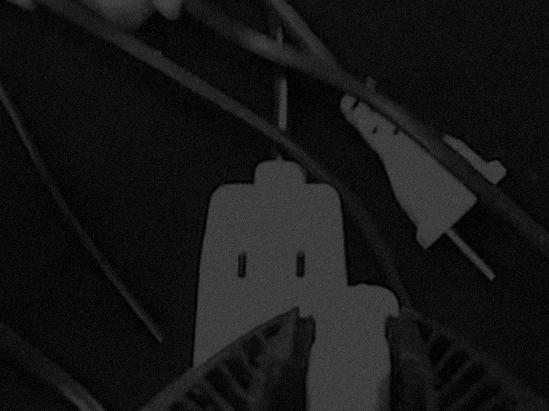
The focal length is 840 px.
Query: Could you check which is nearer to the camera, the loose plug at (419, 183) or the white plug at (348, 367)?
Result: the white plug
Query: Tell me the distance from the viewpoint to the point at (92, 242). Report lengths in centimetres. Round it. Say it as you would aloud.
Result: twenty centimetres
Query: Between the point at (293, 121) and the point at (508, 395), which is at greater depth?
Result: the point at (293, 121)
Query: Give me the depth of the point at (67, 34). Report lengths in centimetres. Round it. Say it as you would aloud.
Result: twenty-one centimetres
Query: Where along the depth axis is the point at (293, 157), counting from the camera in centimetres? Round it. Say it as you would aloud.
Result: nineteen centimetres
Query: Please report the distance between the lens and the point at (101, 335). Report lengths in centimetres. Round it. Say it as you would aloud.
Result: nineteen centimetres
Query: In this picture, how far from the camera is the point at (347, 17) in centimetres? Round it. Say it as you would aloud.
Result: twenty centimetres
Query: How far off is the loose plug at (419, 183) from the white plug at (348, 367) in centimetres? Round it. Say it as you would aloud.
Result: seven centimetres
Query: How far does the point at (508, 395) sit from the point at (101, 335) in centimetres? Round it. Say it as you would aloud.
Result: eleven centimetres
